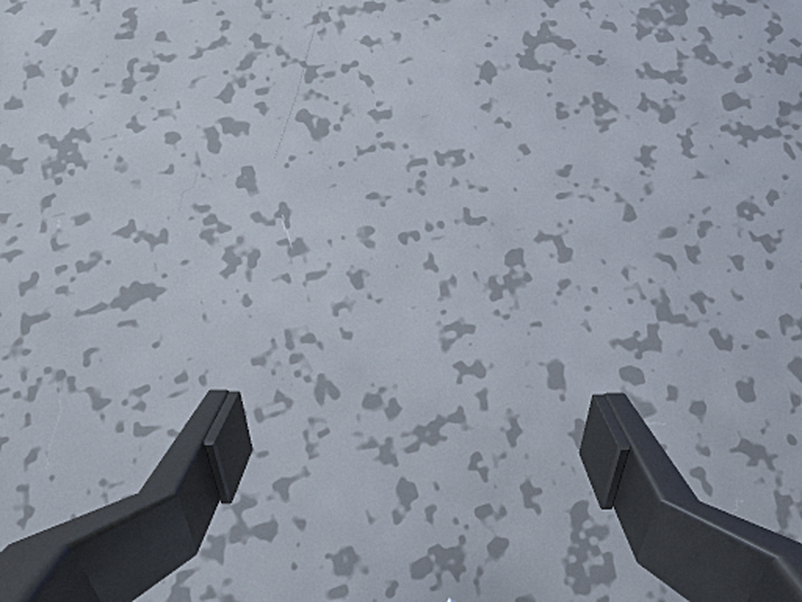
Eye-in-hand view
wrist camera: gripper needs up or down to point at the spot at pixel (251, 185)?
up

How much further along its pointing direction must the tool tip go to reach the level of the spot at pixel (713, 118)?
0.152 m

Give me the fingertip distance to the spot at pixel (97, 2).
0.254 m

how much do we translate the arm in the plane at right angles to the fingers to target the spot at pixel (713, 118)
right by 0.132 m, up by 0.041 m

